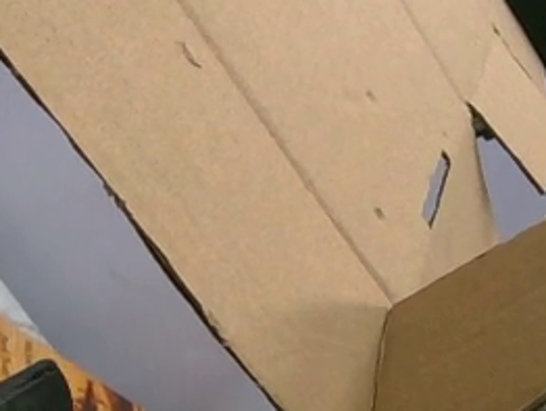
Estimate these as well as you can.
### Quick check: how far is the spot at pixel x=515, y=215 from the spot at pixel x=123, y=44 (centimeters)? A rough figure will do. Don't use digits.
fifty-eight centimetres

### Quick check: how far is the spot at pixel x=511, y=326 from the spot at pixel x=161, y=34 (centimeters)? A rough figure will do. Don't use digits.
seven centimetres

### Quick check: how far is the spot at pixel x=511, y=303 from the spot at pixel x=155, y=165 (centimeters)? A rough figure will do. Don't use digits.
six centimetres

### Of the spot at pixel x=511, y=303 and the spot at pixel x=515, y=215, is the latter farther from the camera?
yes

### What distance separates the spot at pixel x=123, y=44 from the camera (centimeters)? A rough figure will do. Don't use digits.
twelve centimetres

### depth from camera for the spot at pixel x=161, y=34
[centimeters] A rough figure will do. Don't use digits.
thirteen centimetres

### From where this photo was taken, how far away is the spot at pixel x=511, y=326 (centimeters)? A rough figure will do. Don't use digits.
twelve centimetres

